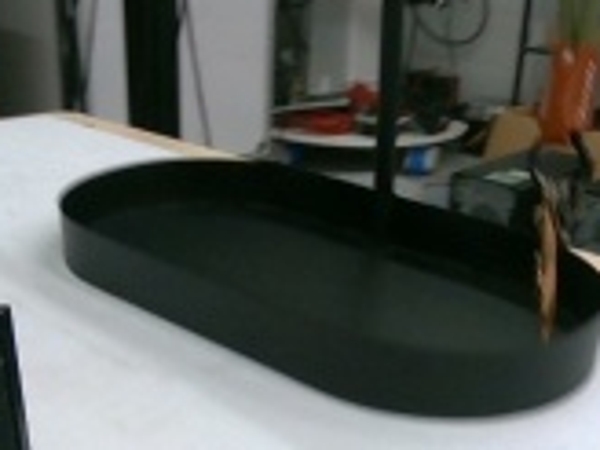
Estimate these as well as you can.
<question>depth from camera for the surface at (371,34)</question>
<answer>343 centimeters.</answer>
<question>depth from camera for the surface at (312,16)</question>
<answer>340 centimeters.</answer>
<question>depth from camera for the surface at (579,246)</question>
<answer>176 centimeters.</answer>
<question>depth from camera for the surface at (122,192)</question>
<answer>49 centimeters.</answer>
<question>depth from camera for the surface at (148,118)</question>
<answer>160 centimeters.</answer>
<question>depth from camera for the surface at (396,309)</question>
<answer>37 centimeters.</answer>
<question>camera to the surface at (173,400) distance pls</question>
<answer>29 centimeters.</answer>
